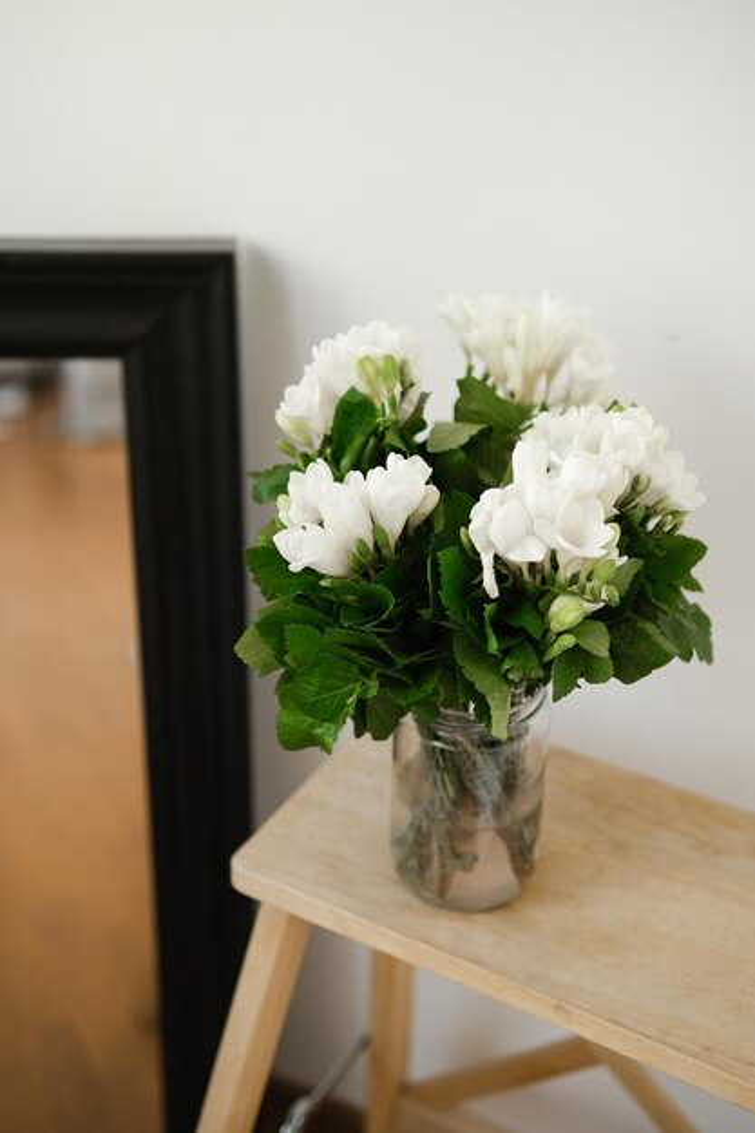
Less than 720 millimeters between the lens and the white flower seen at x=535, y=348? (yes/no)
No
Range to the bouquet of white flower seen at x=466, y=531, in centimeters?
About 95.5 centimeters
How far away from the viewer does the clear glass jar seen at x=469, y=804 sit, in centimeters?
About 106.3 centimeters
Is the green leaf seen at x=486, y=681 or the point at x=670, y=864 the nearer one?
The green leaf seen at x=486, y=681
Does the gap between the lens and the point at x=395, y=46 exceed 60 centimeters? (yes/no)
Yes
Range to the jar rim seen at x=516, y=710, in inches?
About 40.6 inches
